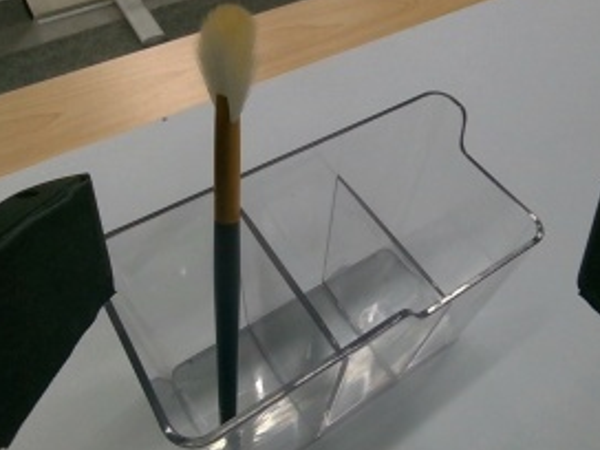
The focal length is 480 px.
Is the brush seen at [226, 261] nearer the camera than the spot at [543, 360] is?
yes
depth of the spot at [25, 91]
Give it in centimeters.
34.9 centimetres
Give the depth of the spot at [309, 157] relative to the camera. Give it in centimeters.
15.3 centimetres
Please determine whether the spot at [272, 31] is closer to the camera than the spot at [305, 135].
no
